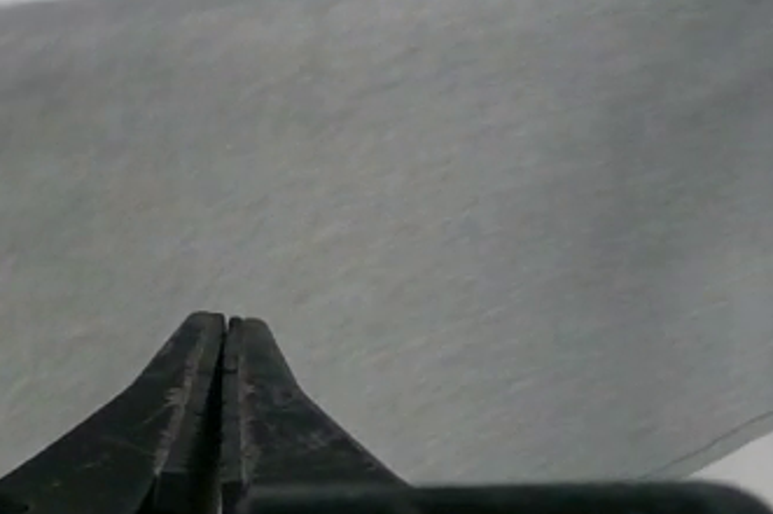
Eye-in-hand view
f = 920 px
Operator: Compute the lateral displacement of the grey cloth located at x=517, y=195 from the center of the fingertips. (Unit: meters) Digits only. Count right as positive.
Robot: +0.096
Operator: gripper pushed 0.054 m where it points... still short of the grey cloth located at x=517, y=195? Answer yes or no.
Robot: yes
